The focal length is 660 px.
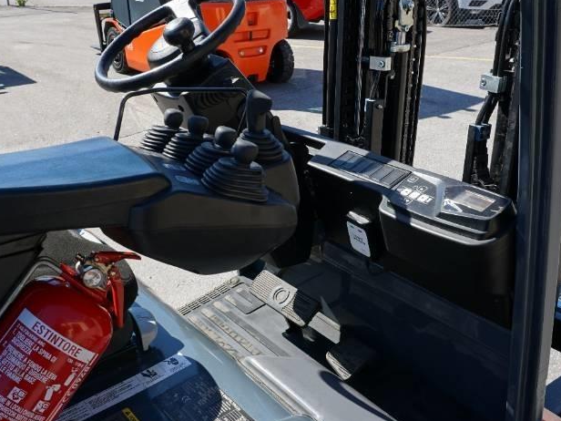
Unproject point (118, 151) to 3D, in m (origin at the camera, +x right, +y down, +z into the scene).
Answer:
(-0.32, -0.12, 1.30)

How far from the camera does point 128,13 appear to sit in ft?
29.2

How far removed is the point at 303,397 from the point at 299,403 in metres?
0.02

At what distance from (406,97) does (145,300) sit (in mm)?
1448

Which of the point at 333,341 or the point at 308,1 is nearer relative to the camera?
the point at 333,341

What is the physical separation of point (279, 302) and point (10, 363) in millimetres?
1425

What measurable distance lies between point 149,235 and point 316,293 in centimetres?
125

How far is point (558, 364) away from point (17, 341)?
2.57 meters

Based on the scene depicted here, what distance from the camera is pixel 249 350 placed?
234cm

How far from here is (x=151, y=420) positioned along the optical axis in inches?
55.8

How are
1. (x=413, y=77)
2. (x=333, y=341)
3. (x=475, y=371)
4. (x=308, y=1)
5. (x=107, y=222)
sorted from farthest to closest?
(x=308, y=1) → (x=413, y=77) → (x=333, y=341) → (x=475, y=371) → (x=107, y=222)

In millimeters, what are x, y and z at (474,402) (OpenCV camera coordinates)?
(576, 568, 1946)

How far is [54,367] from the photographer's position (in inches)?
45.2

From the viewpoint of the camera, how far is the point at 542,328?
1551 mm

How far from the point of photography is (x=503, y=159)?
2467 mm

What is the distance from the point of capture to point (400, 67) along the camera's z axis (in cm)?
268

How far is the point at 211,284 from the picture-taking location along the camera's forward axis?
12.4 ft

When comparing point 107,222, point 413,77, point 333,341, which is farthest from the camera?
point 413,77

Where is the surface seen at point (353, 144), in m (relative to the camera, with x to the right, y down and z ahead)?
(0.31, -0.28, 2.81)

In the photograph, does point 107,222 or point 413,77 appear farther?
point 413,77

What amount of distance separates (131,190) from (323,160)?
97cm

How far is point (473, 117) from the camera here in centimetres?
701

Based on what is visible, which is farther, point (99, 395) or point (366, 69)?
point (366, 69)
